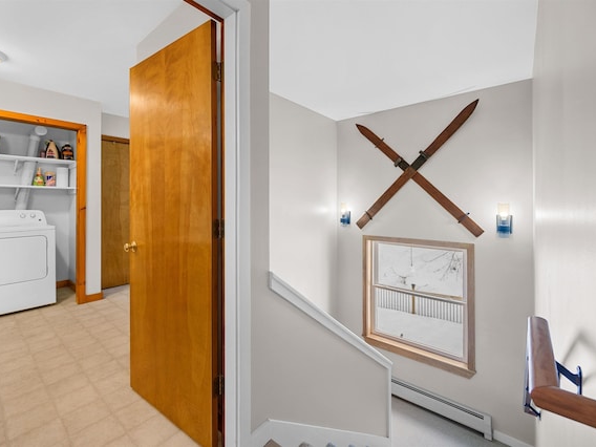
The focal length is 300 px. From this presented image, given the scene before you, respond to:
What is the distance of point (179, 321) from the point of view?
1.48 m

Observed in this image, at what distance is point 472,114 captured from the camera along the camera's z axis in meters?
3.47

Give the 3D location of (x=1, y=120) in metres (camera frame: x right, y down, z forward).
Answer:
(-3.11, -1.08, 3.06)

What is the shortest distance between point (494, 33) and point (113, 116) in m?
4.29

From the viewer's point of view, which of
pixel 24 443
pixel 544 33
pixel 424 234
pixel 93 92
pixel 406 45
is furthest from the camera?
pixel 424 234

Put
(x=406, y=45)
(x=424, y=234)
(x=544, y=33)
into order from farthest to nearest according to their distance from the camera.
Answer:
1. (x=424, y=234)
2. (x=406, y=45)
3. (x=544, y=33)

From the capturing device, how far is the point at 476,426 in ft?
11.3

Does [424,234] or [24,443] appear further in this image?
[424,234]

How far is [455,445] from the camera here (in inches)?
133

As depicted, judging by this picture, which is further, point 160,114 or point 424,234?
point 424,234

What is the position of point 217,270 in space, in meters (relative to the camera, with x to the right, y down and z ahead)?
(-0.37, 0.21, 1.36)

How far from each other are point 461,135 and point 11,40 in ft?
14.0

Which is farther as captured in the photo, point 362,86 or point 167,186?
point 362,86

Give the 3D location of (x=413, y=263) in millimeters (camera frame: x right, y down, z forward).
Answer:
(1577, 551, 4136)

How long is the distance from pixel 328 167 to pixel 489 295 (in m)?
2.56

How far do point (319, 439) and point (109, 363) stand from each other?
1.49 metres

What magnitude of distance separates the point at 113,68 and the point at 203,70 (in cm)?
187

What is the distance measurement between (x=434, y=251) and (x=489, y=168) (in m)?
1.19

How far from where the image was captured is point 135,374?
1.76 meters

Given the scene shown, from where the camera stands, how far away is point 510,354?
10.8 ft

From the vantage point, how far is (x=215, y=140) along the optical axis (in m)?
1.33

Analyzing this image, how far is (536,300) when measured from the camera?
2427 millimetres

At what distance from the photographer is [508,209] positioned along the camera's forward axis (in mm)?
3282
